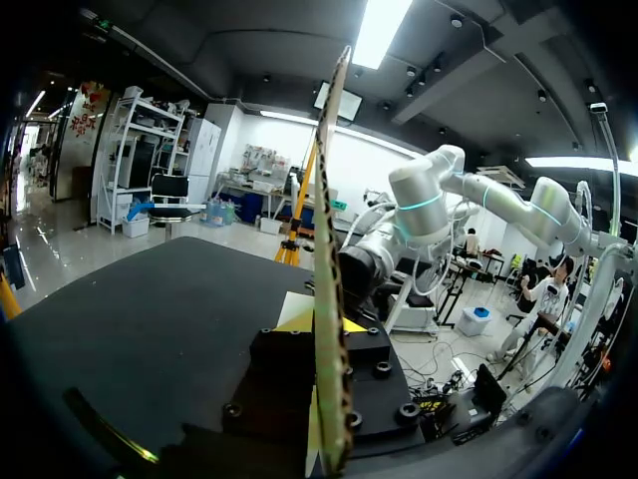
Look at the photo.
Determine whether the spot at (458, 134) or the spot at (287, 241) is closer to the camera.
the spot at (287, 241)
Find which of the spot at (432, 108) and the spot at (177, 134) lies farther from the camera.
the spot at (432, 108)
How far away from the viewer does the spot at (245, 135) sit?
453 centimeters
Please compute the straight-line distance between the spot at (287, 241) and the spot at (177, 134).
303 centimeters
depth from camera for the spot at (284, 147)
460 centimeters
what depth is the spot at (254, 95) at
397 centimeters
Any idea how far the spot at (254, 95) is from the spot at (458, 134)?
491 centimeters
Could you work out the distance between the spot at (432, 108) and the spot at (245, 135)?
430 centimeters
